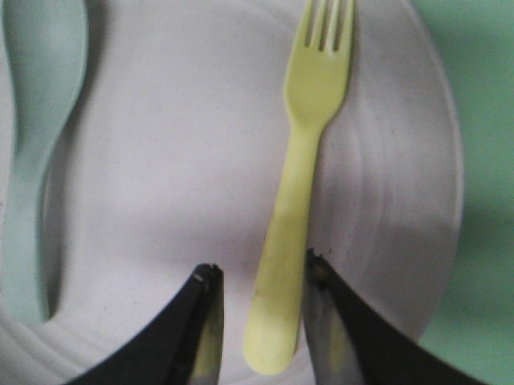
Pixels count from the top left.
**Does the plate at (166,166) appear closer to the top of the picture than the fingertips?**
yes

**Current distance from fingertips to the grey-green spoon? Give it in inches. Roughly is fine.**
6 inches

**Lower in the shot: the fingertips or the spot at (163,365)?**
the spot at (163,365)

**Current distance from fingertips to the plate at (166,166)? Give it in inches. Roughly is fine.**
3 inches

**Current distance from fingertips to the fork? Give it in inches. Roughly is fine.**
4 inches

